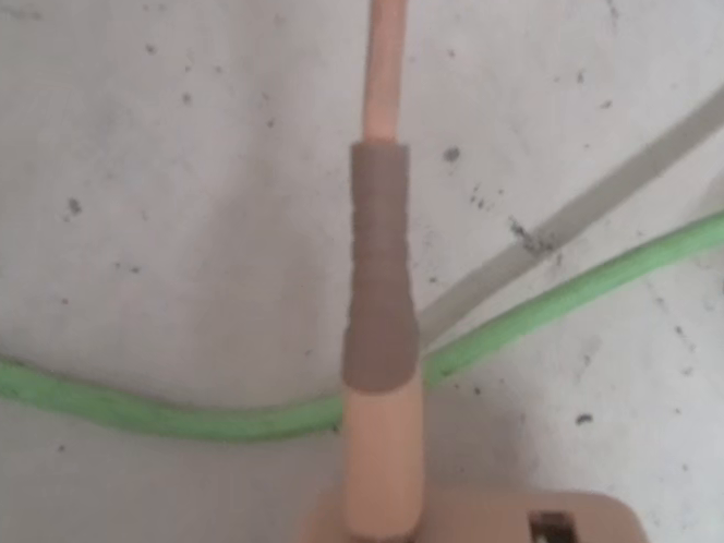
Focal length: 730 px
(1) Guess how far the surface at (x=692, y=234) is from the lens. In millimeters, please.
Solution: 94
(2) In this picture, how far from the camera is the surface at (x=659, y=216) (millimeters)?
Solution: 99
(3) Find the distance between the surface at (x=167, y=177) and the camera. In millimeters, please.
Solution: 101
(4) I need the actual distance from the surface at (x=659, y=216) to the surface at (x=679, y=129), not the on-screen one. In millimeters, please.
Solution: 12
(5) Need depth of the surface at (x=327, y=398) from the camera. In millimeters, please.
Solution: 102
